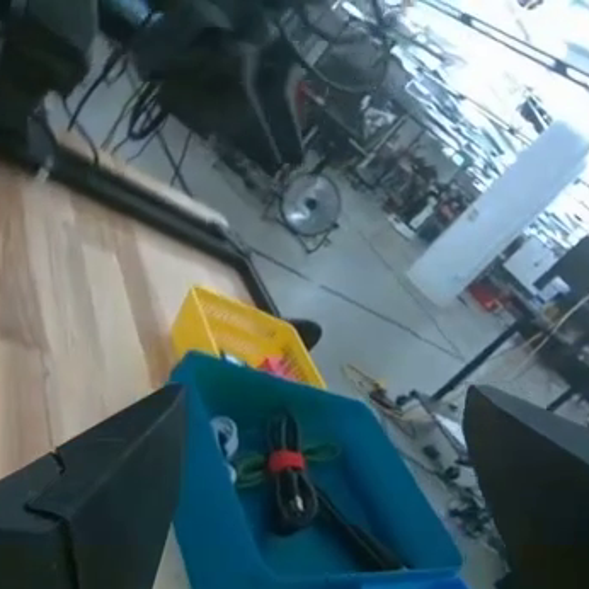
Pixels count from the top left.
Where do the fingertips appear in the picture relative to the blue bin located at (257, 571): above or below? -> above
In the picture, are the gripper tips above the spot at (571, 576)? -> yes
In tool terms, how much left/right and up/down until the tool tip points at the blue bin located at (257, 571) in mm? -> 22 to the left, 196 down
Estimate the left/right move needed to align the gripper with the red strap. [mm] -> 5 to the left
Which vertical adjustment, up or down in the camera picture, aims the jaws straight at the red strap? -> down
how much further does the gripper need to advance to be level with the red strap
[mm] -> 295
